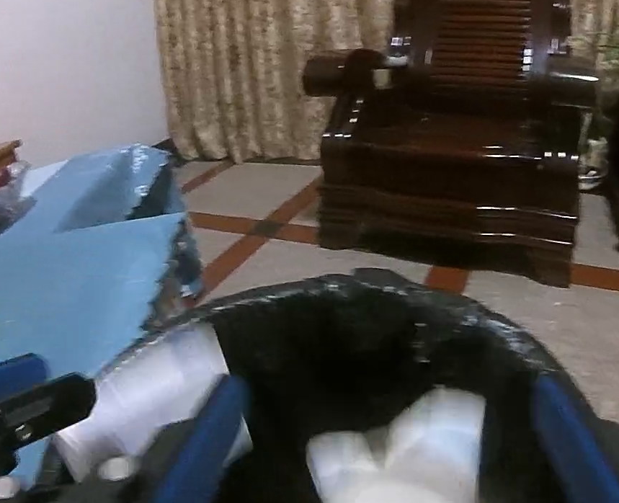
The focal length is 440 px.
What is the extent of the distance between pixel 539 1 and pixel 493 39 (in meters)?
0.24

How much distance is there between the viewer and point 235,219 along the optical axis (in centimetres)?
180.6

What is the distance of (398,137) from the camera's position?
1.29 m

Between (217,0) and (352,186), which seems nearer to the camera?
(352,186)

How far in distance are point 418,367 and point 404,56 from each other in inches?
61.13

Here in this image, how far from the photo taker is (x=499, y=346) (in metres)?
0.26

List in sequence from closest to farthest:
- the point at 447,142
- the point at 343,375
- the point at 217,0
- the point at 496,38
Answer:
the point at 343,375 < the point at 447,142 < the point at 496,38 < the point at 217,0

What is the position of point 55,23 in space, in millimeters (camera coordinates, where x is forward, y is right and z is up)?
(1763, -1359, 1142)

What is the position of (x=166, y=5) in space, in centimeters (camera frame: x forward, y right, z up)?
(229.3, -93.5, 147.4)

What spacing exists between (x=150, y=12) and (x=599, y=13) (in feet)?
7.87

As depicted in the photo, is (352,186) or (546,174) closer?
(546,174)

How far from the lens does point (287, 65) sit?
2.14 metres

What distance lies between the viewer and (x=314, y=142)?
2282 millimetres

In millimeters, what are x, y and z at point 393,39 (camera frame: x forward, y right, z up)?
(1574, 298, 834)

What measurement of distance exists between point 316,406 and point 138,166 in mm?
927

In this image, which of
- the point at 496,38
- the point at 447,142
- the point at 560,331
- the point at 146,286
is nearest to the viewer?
the point at 146,286

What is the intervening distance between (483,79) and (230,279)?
115.1cm

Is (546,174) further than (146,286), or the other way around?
(546,174)

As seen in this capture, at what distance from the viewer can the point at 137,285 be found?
46.2cm

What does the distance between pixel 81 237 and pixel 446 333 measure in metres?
0.51

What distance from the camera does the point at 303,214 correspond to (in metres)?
1.75

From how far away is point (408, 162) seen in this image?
119.5 cm

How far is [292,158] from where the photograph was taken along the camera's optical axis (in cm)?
238.0
